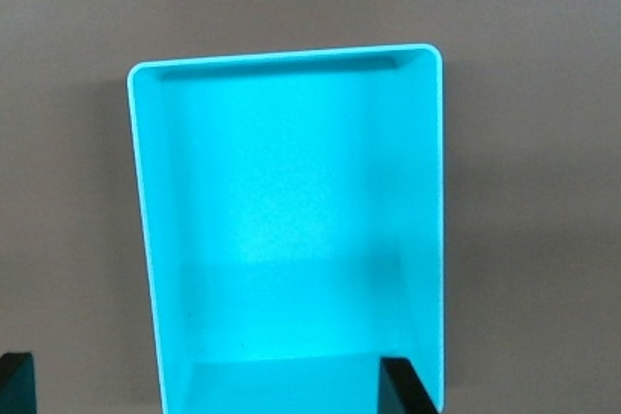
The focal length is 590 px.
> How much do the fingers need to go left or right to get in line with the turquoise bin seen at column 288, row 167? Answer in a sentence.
The lateral move that lines the hand up with the turquoise bin is 0.049 metres right.
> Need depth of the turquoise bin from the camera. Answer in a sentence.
Looking through the camera, the turquoise bin is about 0.546 metres away.
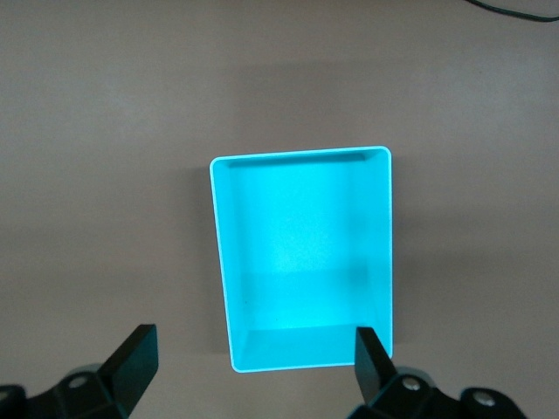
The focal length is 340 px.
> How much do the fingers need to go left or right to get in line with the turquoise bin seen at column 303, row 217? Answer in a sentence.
The lateral move that lines the hand up with the turquoise bin is 0.049 metres right.
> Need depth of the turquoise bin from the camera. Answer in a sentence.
Looking through the camera, the turquoise bin is about 0.546 metres away.
